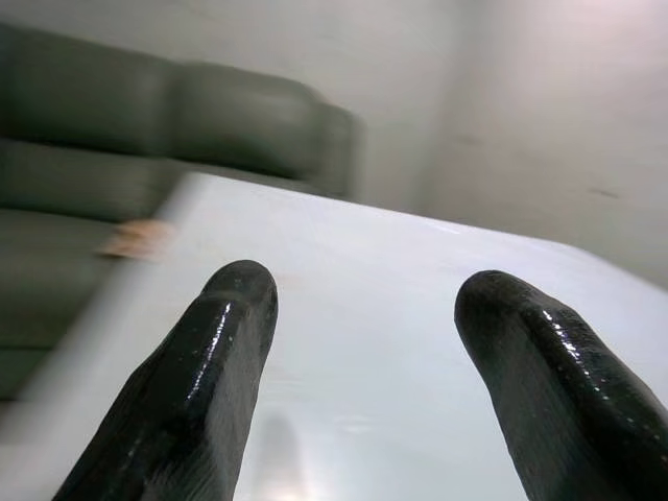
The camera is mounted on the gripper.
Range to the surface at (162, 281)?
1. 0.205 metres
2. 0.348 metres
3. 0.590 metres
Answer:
2. 0.348 metres
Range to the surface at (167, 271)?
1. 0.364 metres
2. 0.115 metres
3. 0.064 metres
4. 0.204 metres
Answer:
1. 0.364 metres
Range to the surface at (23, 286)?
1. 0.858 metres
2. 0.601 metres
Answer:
1. 0.858 metres
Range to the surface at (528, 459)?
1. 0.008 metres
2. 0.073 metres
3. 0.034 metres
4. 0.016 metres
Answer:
2. 0.073 metres
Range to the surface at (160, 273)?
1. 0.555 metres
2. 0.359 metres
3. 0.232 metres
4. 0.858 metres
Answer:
2. 0.359 metres
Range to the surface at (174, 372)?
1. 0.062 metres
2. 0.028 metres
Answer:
1. 0.062 metres
